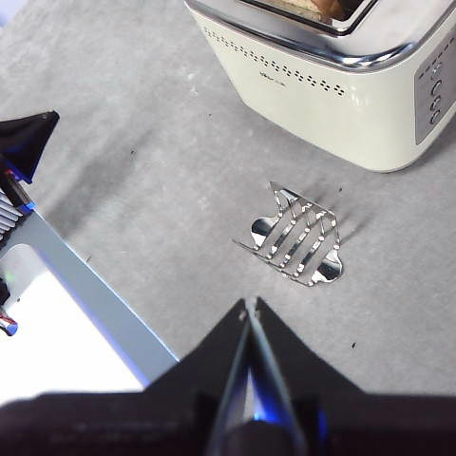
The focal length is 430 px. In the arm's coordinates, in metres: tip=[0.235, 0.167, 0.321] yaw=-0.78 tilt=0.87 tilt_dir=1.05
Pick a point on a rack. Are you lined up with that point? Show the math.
Rack: at (297, 237)
Spot straight below the gripper: (348, 404)
Offset right in the image ≈ -0.037 m
Offset up in the image ≈ 0.166 m
Image right, in the arm's axes = (cos(yaw), sin(yaw)) = (cos(-0.78), sin(-0.78)) = (0.711, -0.703)
Image up, in the arm's axes = (-sin(yaw), cos(yaw)) = (0.703, 0.711)
Move = offset right × image right + offset up × image up = -0.037 × (0.711, -0.703) + 0.166 × (0.703, 0.711) = (0.090, 0.144) m
Goal = tip + move = (0.235, 0.167) + (0.090, 0.144) = (0.325, 0.311) m
Length of the move = √(0.090² + 0.144²) = 0.170 m
Lined up (within 0.02 m)? 0.170 ≥ 0.02, so no
